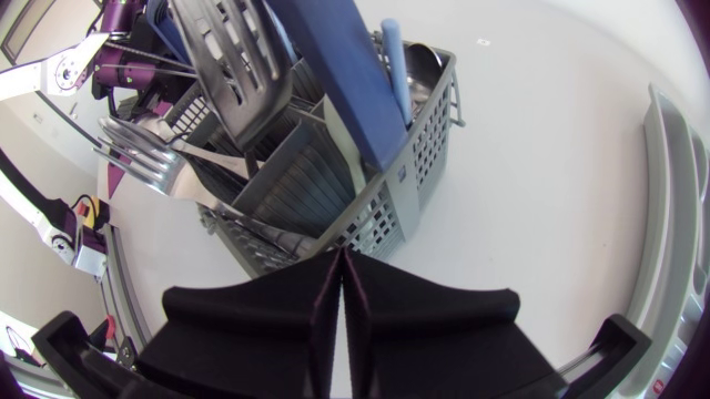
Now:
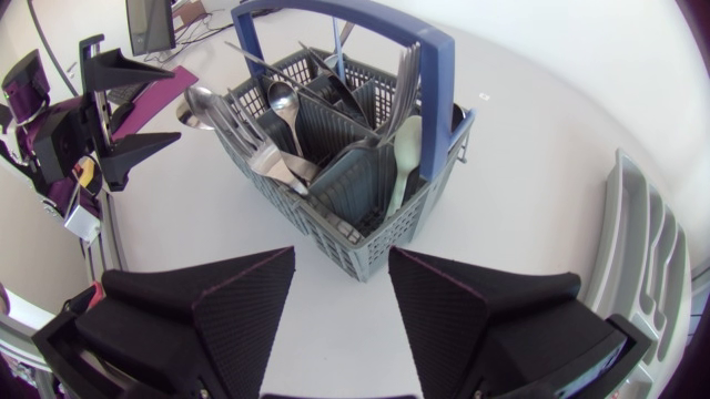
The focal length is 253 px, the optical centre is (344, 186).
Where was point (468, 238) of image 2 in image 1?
[484, 225]
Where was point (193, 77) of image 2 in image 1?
hidden
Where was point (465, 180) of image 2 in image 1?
[473, 147]
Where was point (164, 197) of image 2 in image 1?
[159, 219]
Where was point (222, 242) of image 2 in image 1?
[209, 259]
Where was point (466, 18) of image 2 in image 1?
out of view
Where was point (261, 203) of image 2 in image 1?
hidden
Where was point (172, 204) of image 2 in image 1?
[166, 225]
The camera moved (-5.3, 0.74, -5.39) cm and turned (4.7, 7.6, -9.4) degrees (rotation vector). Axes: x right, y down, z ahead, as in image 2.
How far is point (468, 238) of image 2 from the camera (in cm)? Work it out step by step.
Match in image 1: (484, 225)
Lens distortion: too large to triangulate
Depth by eye ≈ 24.8 cm
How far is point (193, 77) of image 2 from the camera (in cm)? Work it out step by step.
Match in image 1: hidden, so can't triangulate
Depth by eye ≈ 55.3 cm
